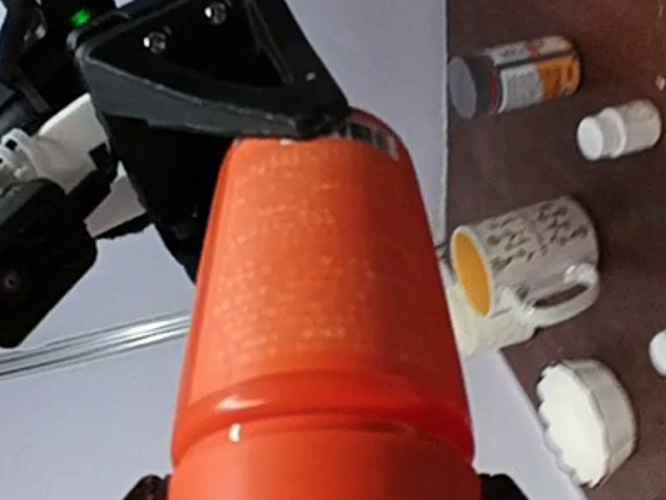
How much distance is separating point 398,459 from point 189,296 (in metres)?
0.929

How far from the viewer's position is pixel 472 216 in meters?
0.797

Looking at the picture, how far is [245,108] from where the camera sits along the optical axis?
13.1 centimetres

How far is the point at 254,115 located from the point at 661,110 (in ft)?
1.178

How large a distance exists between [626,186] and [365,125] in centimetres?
38.8

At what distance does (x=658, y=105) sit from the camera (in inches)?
14.69

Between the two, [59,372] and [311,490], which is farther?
[59,372]

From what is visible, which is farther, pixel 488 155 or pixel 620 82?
pixel 488 155

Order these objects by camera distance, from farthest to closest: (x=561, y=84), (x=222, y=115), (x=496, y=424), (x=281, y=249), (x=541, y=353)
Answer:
1. (x=496, y=424)
2. (x=541, y=353)
3. (x=561, y=84)
4. (x=222, y=115)
5. (x=281, y=249)

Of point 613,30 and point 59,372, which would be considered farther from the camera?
point 59,372

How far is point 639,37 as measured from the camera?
1.202ft

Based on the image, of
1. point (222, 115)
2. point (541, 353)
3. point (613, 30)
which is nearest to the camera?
point (222, 115)

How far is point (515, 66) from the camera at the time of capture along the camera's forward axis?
1.425ft

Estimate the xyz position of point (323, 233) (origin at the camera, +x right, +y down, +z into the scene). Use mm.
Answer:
(-2, -3, 105)

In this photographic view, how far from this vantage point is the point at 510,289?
0.485m

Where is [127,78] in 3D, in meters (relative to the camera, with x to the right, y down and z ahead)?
(-0.055, -0.045, 0.145)

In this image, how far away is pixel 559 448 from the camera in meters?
0.599

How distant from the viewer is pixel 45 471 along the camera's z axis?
79.8 cm

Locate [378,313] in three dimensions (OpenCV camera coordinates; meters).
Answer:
(0.007, 0.010, 0.093)

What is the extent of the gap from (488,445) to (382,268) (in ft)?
2.438

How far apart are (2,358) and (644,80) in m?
1.035

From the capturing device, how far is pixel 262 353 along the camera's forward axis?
0.086m

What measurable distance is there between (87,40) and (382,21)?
637 mm
